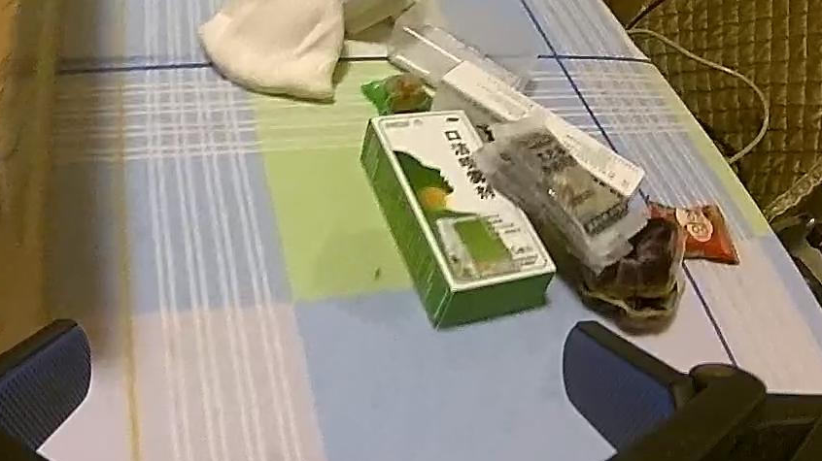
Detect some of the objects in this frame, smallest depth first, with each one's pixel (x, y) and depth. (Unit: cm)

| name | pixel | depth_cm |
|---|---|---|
| green tissue pack | [468, 252] | 32.3 |
| clear plastic food package | [598, 223] | 32.5 |
| red snack packet | [704, 227] | 37.8 |
| green wrapped candy | [400, 93] | 42.5 |

